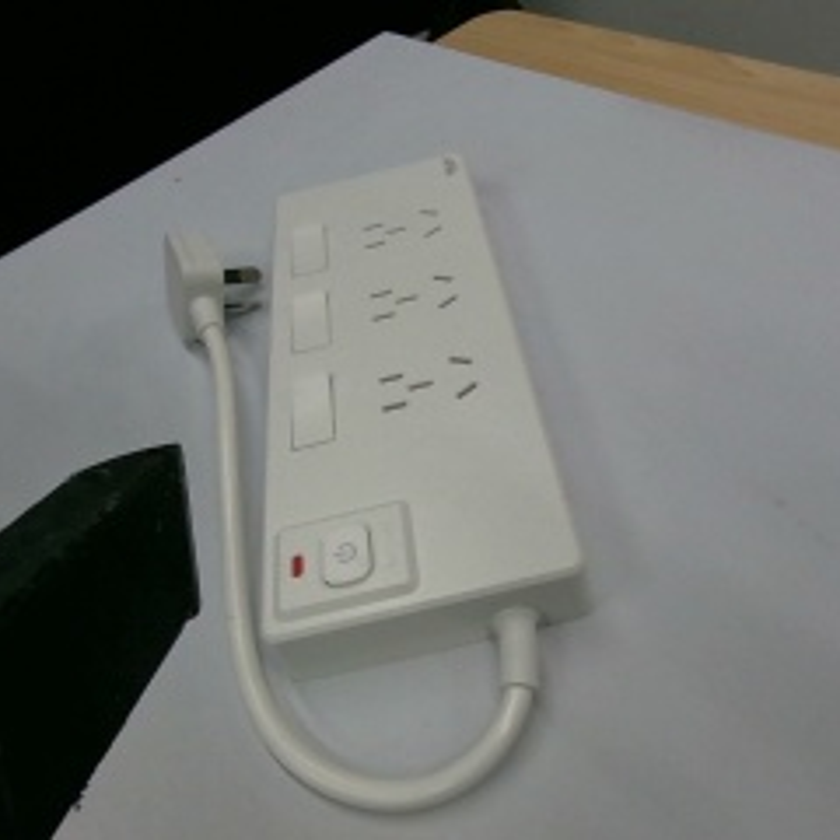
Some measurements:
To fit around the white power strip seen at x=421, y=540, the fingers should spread 8.3 centimeters.
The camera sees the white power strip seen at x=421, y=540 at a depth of 20.3 centimeters.
